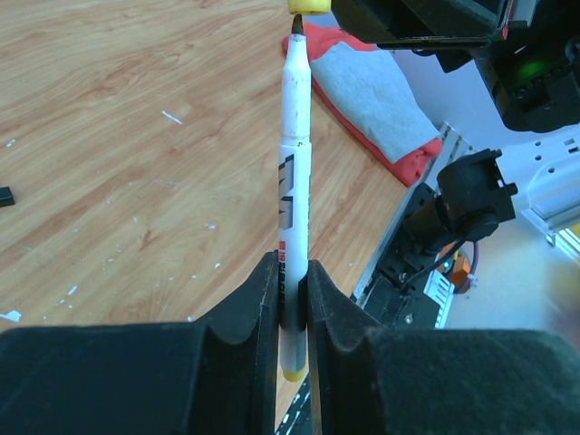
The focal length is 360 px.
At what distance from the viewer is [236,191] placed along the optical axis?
1.332ft

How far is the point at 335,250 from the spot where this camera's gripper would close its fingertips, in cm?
28.8

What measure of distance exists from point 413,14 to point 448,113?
2.044 ft

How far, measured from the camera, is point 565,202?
666 millimetres

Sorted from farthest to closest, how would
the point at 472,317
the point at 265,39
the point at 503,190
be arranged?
the point at 265,39 → the point at 472,317 → the point at 503,190

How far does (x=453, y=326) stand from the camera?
0.463m

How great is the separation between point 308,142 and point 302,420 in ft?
0.989

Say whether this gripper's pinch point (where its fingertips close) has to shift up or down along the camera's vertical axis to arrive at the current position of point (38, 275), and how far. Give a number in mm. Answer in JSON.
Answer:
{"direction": "down", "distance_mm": 26}

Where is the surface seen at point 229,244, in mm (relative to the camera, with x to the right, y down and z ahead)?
(-69, 25, 373)

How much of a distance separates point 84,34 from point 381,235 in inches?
17.33

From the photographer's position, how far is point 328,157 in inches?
19.78

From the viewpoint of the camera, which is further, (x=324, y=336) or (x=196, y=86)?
(x=196, y=86)

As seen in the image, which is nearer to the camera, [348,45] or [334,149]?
[334,149]

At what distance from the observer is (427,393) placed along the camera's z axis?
0.030m

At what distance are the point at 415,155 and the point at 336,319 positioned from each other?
522 millimetres

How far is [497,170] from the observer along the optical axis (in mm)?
380

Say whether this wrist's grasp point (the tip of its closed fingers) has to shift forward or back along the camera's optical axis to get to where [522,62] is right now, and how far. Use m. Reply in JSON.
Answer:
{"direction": "forward", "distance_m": 0.075}

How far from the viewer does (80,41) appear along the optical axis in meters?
0.403

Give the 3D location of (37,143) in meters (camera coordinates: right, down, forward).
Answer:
(-0.243, -0.073, 0.330)

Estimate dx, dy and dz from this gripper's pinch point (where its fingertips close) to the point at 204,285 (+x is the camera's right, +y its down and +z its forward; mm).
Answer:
(-87, 44, 191)

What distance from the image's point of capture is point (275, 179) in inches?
17.31

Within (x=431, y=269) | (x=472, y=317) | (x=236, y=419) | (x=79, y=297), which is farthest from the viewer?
(x=472, y=317)

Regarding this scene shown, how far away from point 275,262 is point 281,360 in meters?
0.036

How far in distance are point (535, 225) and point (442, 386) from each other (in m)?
0.793

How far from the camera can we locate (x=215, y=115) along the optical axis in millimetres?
443

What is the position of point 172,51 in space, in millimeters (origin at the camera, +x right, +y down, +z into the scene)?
(-161, -223, 460)
